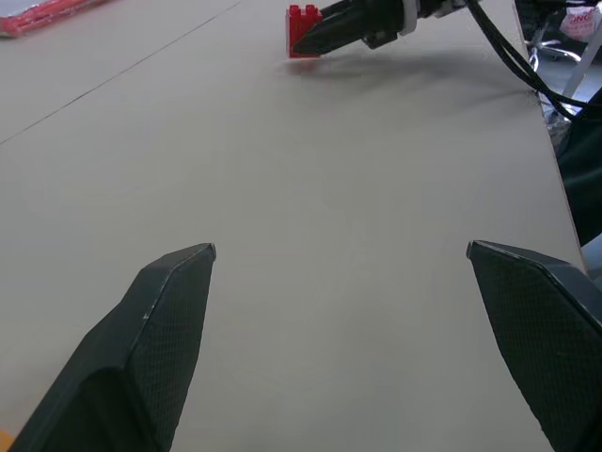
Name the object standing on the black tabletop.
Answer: The tabletop is pale, not black; a red block is on it.
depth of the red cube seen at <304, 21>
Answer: 31.6 cm
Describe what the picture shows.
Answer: Two dark gripper fingers frame a mostly bare, light-coloured table, while at the far side another black gripper with cables is at a small red toy brick.
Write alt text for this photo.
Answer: Wrist-camera view of a pale table between two dark gripper fingers, with another gripper in the background.
